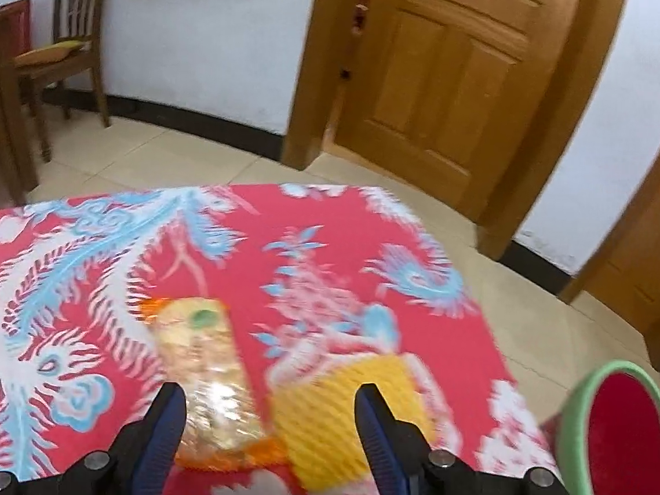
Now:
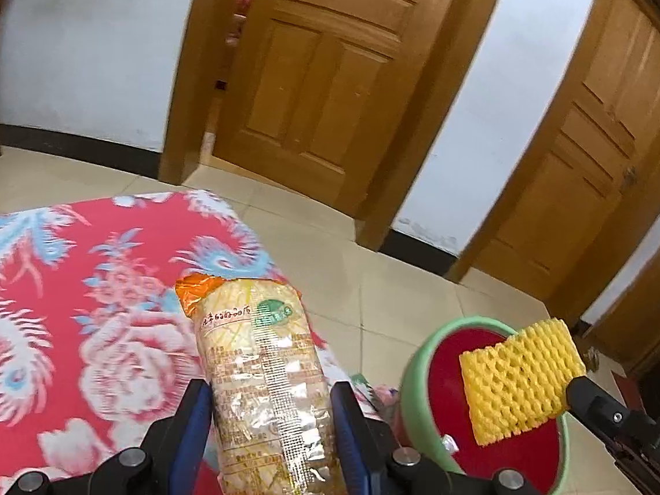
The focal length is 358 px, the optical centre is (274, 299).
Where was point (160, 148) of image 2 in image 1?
[284, 131]
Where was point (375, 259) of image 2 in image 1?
[493, 269]
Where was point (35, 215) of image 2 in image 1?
[187, 195]
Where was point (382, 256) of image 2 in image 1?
[500, 267]
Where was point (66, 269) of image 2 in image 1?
[236, 268]
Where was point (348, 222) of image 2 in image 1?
[469, 227]
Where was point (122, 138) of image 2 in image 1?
[242, 118]
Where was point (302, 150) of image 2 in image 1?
[428, 147]
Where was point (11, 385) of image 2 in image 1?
hidden
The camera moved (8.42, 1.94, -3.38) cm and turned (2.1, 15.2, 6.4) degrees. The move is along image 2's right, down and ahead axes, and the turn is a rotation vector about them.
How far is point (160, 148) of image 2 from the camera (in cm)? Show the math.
Same point in image 1: (284, 131)
Lens distortion: too large to triangulate
Estimated depth ≈ 132.3 cm
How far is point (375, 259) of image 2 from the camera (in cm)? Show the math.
Same point in image 1: (493, 269)
Lens distortion: too large to triangulate
Estimated depth ≈ 142.7 cm
